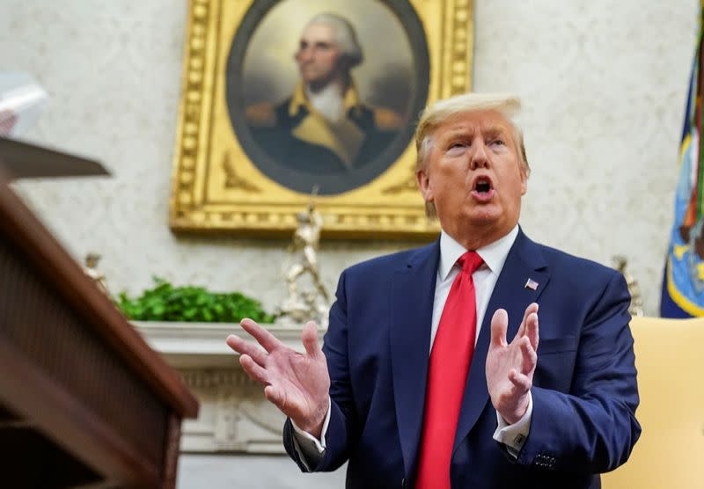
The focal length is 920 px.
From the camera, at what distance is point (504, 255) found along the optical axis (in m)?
2.19

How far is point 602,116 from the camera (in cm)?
515

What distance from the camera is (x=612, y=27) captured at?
5.23 m

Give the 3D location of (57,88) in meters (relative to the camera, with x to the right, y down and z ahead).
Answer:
(-1.74, -0.92, 5.43)

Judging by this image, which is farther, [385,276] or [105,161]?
[105,161]

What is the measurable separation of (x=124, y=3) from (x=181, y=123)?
90cm

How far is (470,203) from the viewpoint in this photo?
7.15 feet

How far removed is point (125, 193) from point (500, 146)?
3.47 meters

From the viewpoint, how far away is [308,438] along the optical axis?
73.0 inches

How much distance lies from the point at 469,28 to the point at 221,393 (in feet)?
7.98

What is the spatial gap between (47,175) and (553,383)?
4.57 feet

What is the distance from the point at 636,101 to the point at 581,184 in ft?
1.85

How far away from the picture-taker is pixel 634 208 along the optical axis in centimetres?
503

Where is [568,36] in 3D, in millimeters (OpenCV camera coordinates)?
(1239, -1193, 5262)

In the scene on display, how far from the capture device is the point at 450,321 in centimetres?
205

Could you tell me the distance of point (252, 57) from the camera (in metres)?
5.31

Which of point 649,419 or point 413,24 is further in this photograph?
point 413,24

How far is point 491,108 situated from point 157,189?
3356 mm

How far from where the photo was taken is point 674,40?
514 cm

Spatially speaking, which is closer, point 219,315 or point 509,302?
point 509,302

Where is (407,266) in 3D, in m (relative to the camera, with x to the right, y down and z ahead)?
(0.14, 0.06, 2.28)
